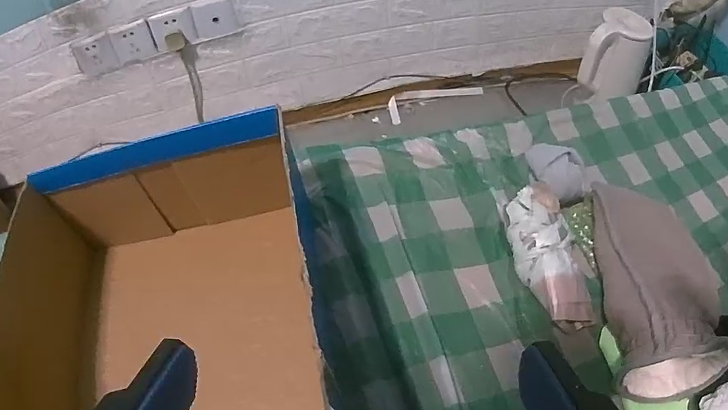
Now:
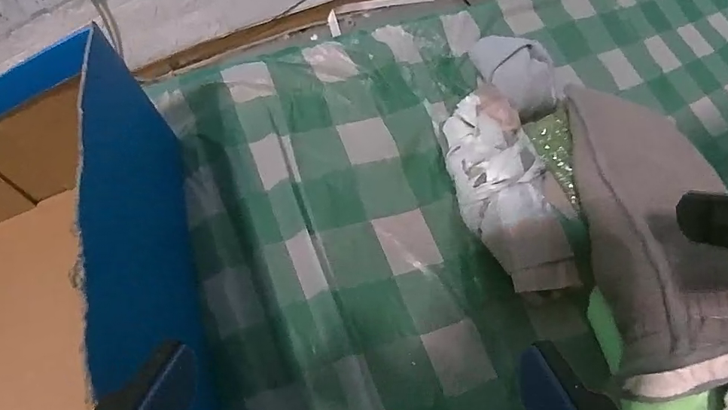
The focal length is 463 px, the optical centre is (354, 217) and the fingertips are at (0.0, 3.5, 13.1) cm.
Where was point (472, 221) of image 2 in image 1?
[524, 274]
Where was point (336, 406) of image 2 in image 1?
[430, 390]
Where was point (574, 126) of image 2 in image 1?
[596, 211]
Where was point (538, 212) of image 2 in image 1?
[569, 269]
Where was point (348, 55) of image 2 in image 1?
[437, 149]
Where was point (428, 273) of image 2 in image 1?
[492, 308]
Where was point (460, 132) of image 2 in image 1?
[519, 212]
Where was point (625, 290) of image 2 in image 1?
[625, 319]
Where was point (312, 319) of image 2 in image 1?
[415, 332]
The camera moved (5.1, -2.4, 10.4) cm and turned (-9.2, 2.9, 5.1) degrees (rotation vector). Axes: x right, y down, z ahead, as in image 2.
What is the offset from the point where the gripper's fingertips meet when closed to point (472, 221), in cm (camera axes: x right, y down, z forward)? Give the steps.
Match in image 1: (524, 274)
Lens distortion: too large to triangulate
Estimated depth ~ 23.6 cm
Right of the camera ~ 6.2 cm
Down from the camera ~ 0.2 cm
From the fingertips = (right, down, depth) - fingertips = (6.2, 0.2, 23.6) - (0.0, 3.5, 13.1) = (6.2, -3.3, 10.5) cm
Would closing now pinch that exact spot? no
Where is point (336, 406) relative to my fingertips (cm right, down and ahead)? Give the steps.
Match in image 1: (430, 390)
Lens distortion: small
Without the rotation = (430, 390) rotated by (9.2, -2.9, -5.1) degrees = (414, 303)
Parallax in y = 303 - 406 = -103 px
Pixels from centre = 303 - 217 = 86 px
Depth = (focal length * move down - pixels from centre * move ahead) / parallax = (463 * (-2.4) - 86 * 10.4) / (-103) = (-1111.2 - 894.4) / (-103) = -2005.6 / (-103) = 19.5 cm
Right of the camera ~ -0.8 cm
Down from the camera ~ 8.4 cm
From the fingertips = (right, down, depth) - fingertips = (-0.8, 8.4, 19.5) - (0.0, 3.5, 13.1) = (-0.8, 4.9, 6.4) cm
Would closing now pinch that exact spot? no
